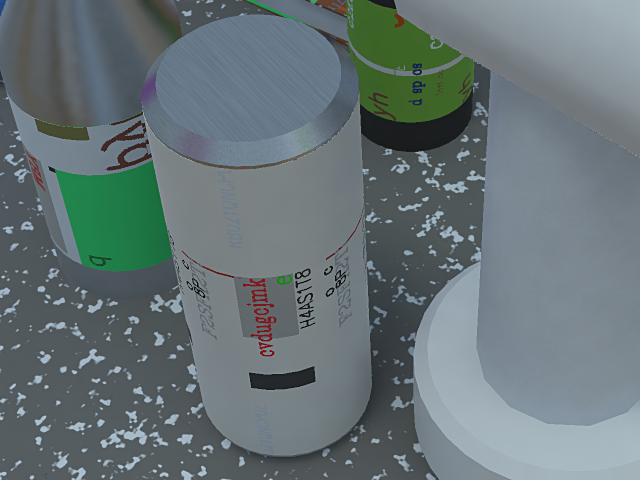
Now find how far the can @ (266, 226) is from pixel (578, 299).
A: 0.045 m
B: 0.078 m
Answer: B: 0.078 m
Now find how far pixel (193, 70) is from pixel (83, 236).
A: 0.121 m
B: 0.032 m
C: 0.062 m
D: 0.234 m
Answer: A: 0.121 m
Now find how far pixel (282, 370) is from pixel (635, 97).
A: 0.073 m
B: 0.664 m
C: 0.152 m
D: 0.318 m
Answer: C: 0.152 m
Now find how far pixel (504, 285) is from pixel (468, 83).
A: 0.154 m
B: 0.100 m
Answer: A: 0.154 m
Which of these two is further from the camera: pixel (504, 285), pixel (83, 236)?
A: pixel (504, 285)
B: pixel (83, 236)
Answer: B: pixel (83, 236)
